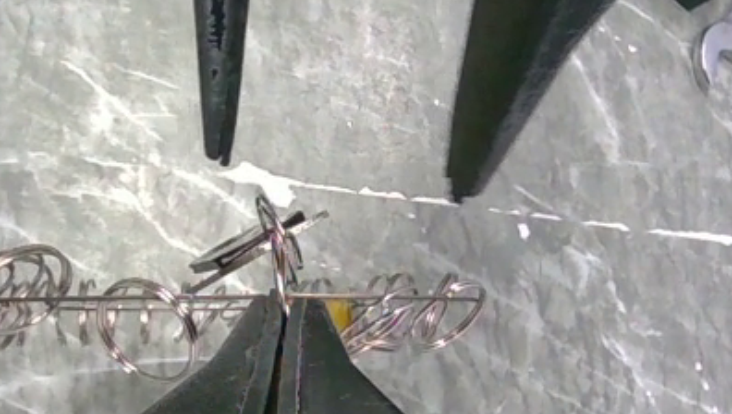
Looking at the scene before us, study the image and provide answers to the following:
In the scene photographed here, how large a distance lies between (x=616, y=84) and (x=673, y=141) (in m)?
0.05

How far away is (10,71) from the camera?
0.33 meters

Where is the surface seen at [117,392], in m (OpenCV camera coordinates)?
(-0.101, 0.075, 0.318)

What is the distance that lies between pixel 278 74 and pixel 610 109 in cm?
18.3

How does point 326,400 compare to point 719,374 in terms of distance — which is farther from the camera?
point 719,374

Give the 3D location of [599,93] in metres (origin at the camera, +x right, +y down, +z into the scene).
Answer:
(0.124, -0.060, 0.435)

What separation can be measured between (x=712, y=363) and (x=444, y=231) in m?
0.17

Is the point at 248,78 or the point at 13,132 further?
the point at 248,78

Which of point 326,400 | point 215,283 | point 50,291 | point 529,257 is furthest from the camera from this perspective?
point 529,257

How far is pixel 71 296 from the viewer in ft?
1.04

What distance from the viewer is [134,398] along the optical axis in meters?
0.32

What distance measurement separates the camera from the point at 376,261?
0.37 metres

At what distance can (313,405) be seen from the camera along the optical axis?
0.298ft

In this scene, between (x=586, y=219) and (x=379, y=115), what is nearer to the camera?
(x=379, y=115)

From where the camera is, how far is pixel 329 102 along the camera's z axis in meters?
0.38

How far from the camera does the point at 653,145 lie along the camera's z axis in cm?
44.2

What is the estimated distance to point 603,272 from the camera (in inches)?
16.33

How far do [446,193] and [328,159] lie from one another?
6.1 centimetres

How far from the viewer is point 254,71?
36.5cm

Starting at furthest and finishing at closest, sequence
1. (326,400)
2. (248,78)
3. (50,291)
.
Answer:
(248,78) > (50,291) > (326,400)

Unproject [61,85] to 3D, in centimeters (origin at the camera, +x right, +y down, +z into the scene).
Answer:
(-12.9, -5.1, 33.2)

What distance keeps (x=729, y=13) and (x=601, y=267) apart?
0.18 meters

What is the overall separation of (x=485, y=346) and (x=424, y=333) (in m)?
0.03
